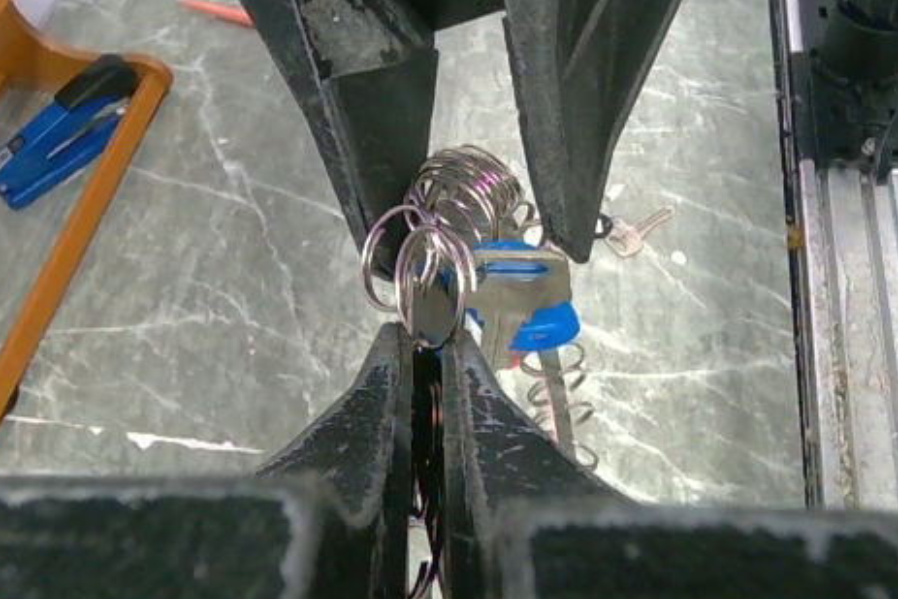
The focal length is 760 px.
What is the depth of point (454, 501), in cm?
7.4
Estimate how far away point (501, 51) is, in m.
0.66
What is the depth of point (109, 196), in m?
0.63
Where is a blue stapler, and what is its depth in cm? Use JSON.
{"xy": [55, 130], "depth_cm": 62.4}
